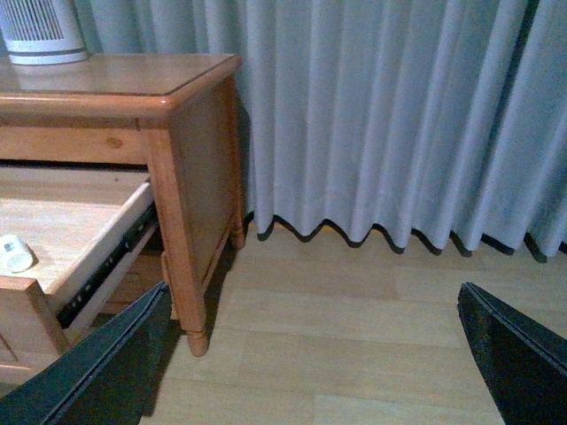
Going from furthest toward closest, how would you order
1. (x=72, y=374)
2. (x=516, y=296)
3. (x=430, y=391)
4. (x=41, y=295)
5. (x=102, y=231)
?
1. (x=516, y=296)
2. (x=430, y=391)
3. (x=102, y=231)
4. (x=41, y=295)
5. (x=72, y=374)

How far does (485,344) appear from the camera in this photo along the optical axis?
0.288 ft

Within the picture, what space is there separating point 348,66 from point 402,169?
28.9cm

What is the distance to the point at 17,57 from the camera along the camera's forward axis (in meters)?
0.637

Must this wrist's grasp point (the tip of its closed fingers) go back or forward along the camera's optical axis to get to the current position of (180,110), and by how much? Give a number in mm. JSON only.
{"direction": "forward", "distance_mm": 352}

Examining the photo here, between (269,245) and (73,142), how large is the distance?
63.9cm

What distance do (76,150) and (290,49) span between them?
1.692 feet

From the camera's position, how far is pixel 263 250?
1.020m

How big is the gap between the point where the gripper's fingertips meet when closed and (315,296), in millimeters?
780

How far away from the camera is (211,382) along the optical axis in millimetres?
660

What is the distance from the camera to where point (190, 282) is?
573 millimetres

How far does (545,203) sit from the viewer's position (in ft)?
3.076

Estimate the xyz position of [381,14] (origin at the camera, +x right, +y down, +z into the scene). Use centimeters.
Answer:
(20.1, -41.7, 72.0)

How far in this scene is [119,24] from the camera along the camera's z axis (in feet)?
2.562

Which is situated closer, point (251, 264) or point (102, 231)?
point (102, 231)

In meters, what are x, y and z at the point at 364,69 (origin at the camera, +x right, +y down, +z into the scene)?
(0.184, -0.335, 0.799)

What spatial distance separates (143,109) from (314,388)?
551 mm

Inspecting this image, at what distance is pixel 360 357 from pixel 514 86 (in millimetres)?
652

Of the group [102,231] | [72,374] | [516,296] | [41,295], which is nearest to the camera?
[72,374]

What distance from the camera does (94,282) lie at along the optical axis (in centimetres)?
36.9

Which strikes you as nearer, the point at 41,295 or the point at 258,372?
the point at 41,295

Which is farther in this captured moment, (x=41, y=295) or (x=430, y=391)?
(x=430, y=391)

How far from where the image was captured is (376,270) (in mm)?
940

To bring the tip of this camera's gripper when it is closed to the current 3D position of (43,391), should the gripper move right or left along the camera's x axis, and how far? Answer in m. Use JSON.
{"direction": "left", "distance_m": 0.050}

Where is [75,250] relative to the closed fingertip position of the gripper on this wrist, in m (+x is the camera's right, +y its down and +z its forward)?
(-0.235, 0.014, 0.282)

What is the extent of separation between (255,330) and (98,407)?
2.388 feet

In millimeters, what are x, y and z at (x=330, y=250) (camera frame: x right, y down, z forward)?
(136, 96, 1020)
